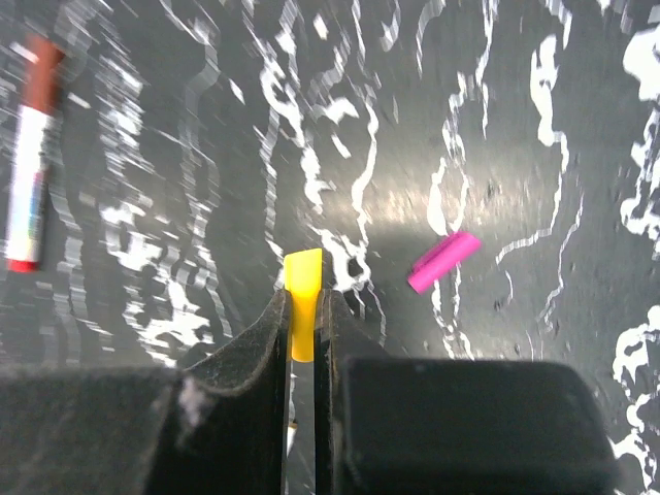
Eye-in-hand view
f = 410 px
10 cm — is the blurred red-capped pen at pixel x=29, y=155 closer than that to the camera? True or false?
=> False.
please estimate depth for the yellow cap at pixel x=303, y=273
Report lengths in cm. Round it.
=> Approximately 14 cm.
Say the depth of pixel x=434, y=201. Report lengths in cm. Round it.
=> Approximately 22 cm.
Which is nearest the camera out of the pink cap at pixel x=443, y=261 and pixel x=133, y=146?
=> The pink cap at pixel x=443, y=261.
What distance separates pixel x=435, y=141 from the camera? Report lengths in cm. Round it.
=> Approximately 22 cm.
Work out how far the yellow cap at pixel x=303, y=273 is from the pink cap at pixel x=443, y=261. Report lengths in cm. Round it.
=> Approximately 10 cm.
